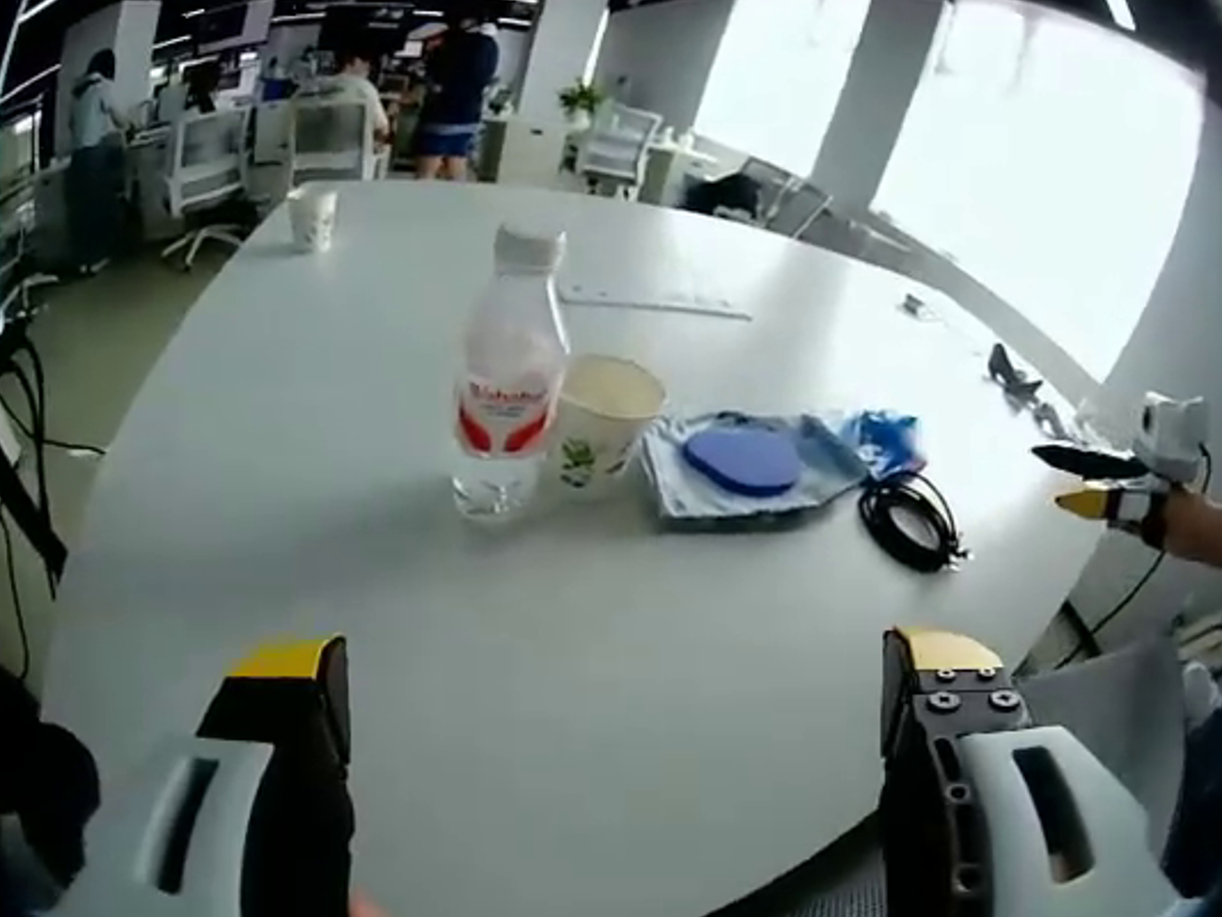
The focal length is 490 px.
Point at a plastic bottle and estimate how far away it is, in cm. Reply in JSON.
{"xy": [510, 383], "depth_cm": 22.8}
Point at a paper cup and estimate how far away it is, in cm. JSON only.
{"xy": [611, 397], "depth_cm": 31.4}
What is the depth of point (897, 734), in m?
0.070
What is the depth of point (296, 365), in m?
0.364
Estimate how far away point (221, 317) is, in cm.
39.0
